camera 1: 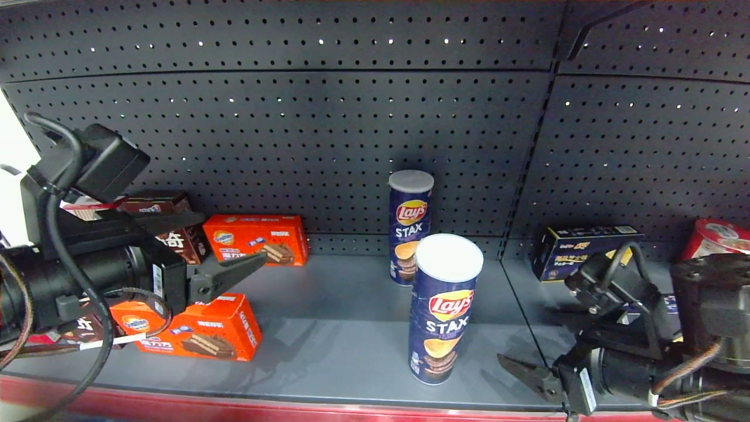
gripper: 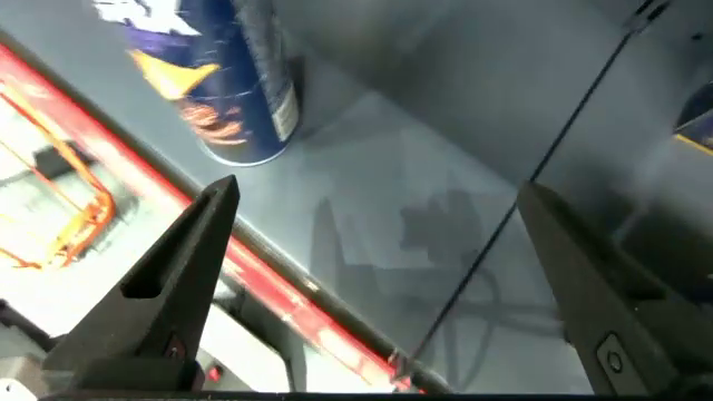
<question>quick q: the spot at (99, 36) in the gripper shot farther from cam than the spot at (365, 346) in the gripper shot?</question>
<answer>yes</answer>
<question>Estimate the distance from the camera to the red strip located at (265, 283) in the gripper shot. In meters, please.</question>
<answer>0.221 m</answer>
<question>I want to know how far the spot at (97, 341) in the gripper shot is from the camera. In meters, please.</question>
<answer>0.065 m</answer>
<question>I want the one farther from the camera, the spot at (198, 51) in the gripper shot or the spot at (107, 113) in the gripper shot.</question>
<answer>the spot at (107, 113) in the gripper shot</answer>
